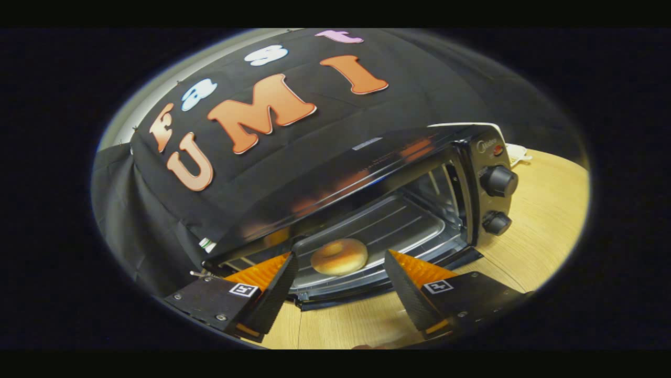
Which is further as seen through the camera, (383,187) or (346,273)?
(346,273)

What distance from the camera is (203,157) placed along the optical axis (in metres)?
0.582

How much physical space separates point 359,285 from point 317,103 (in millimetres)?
642

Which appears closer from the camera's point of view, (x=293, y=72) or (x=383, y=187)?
(x=383, y=187)

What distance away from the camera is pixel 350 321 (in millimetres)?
174

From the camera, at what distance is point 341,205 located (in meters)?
0.112

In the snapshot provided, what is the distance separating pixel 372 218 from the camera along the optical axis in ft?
0.824

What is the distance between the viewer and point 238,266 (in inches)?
7.22

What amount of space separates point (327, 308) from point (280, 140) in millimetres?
626

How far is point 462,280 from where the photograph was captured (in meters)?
0.069

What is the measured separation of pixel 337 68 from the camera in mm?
477

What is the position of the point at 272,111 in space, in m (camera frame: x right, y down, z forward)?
(-0.254, -0.371, 0.542)

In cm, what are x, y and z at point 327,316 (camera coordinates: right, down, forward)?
(-1.9, 21.2, 19.8)

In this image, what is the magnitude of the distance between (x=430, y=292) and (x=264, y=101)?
738 millimetres

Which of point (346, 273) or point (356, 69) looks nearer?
point (346, 273)

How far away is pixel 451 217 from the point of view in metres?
0.148

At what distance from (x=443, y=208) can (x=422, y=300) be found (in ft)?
0.405
